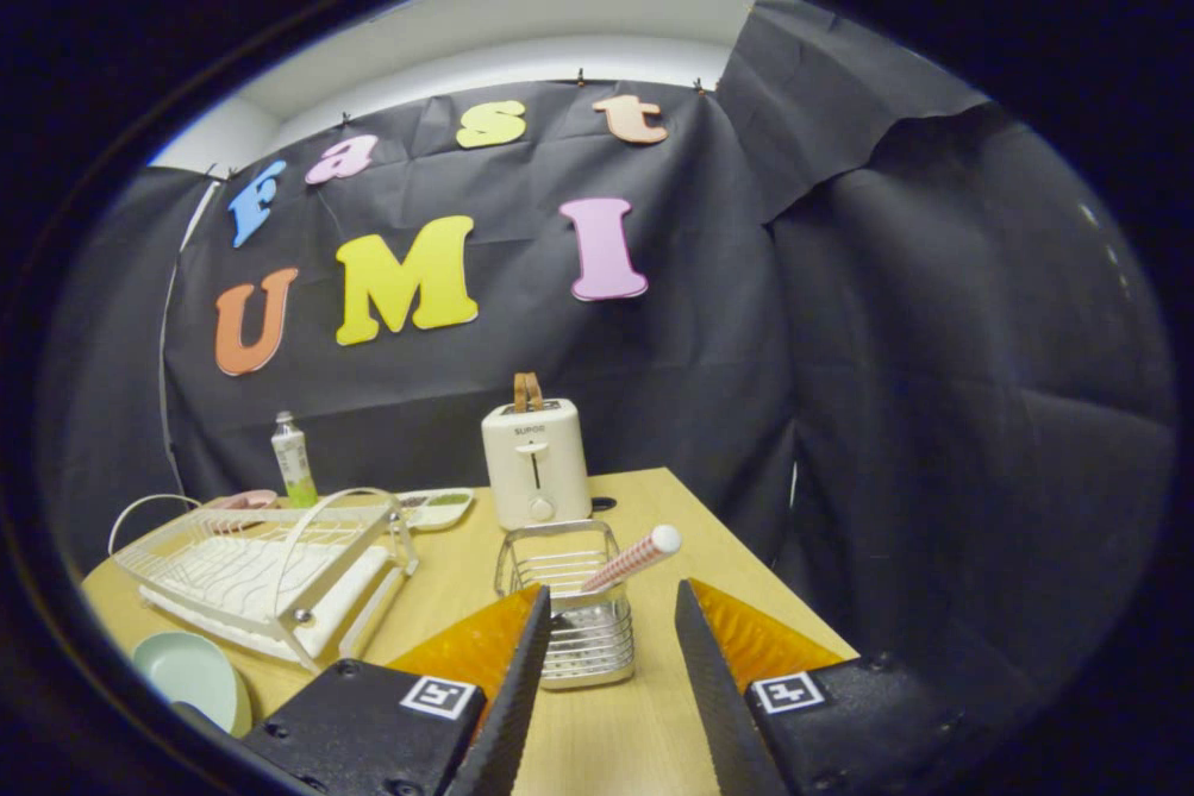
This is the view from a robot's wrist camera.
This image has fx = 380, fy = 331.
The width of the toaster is 4.7 inches.
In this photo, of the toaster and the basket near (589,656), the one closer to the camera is the basket.
